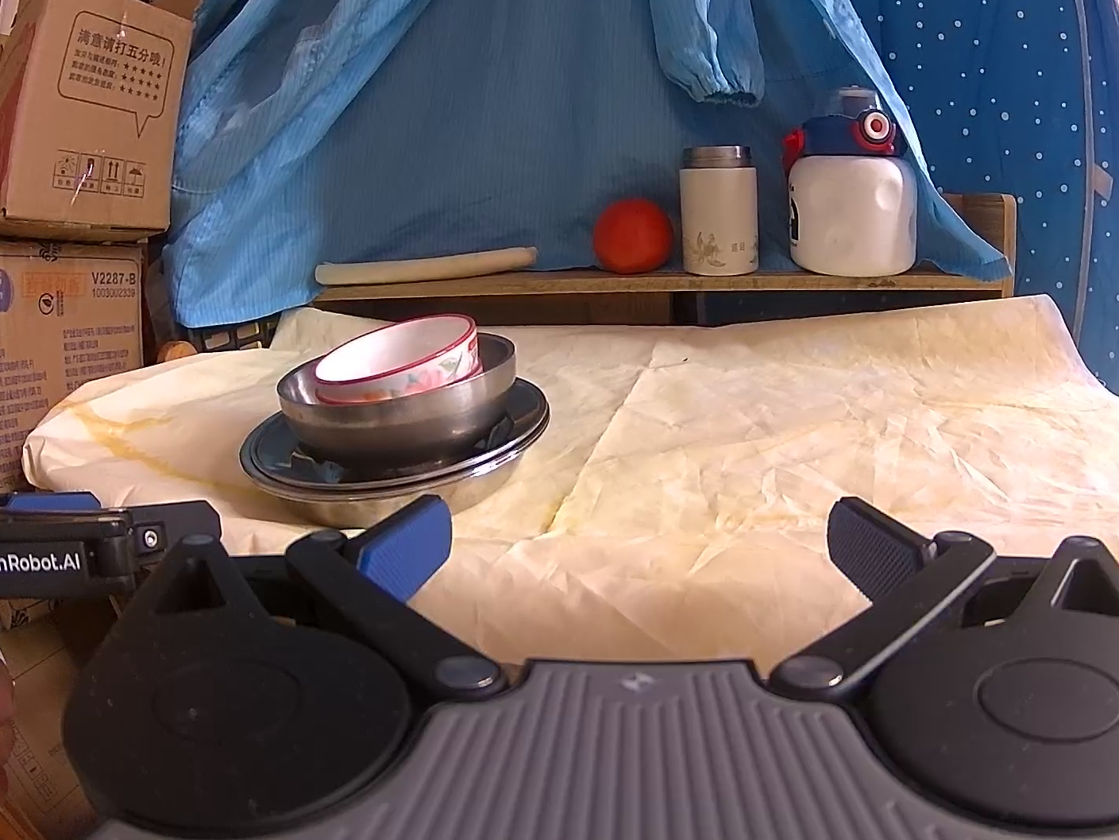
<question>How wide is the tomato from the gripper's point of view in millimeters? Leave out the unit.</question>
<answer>69</answer>
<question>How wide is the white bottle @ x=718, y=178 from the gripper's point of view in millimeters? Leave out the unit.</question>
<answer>63</answer>
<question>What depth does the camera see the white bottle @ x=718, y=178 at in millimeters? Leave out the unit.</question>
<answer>458</answer>
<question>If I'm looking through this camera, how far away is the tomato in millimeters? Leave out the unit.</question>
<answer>493</answer>
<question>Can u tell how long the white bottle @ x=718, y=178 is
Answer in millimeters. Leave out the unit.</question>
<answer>109</answer>
